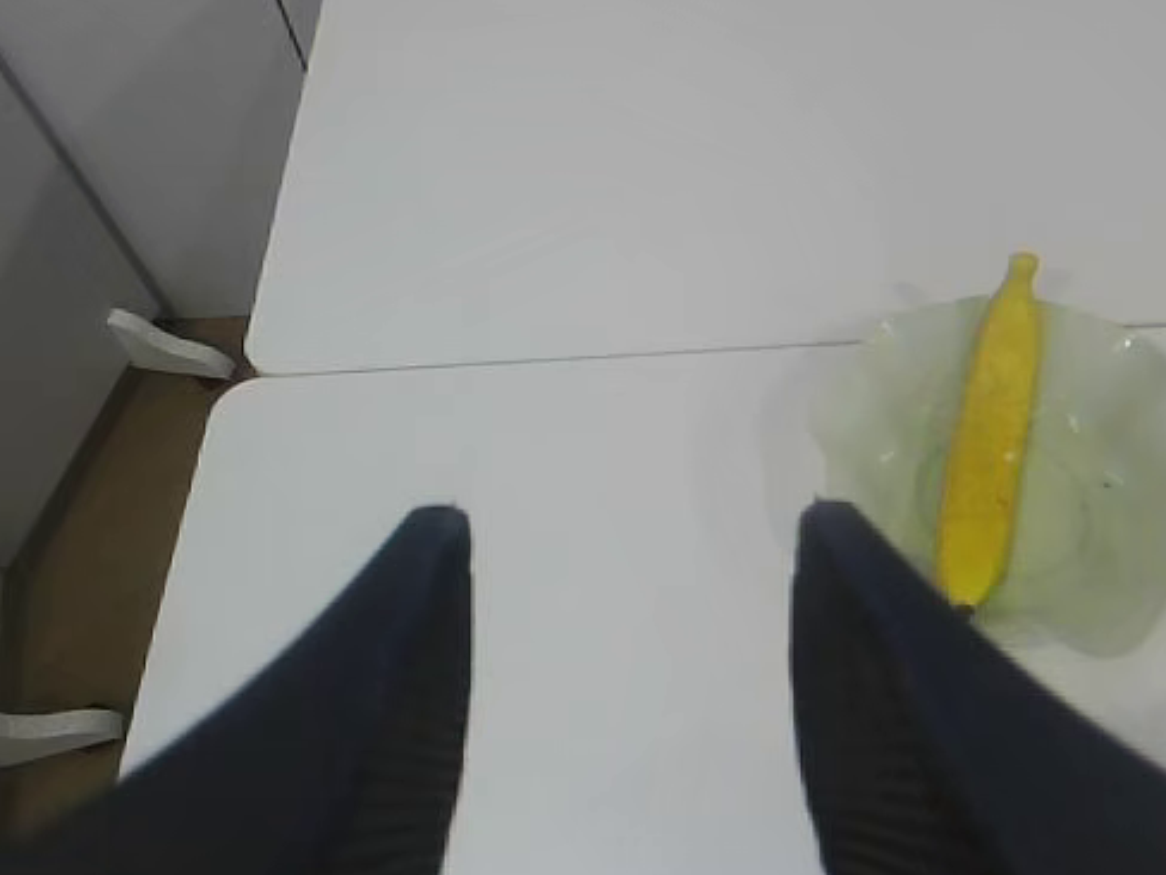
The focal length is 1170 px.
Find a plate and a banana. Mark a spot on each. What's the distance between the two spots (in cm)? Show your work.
Plate: pixel (1155, 464), depth ~ 64.8 cm
Banana: pixel (987, 438), depth ~ 65.3 cm
Gap across the image ~ 9.0 cm
Depth gap = 65.3 - 64.8 = 0.5 cm
Distance = sqrt(gap across the image**2 + depth gap**2) = sqrt(9.0**2 + 0.5**2) = 9.0 cm
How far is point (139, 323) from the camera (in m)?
1.603
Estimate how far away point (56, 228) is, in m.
1.471
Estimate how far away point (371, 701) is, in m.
0.083
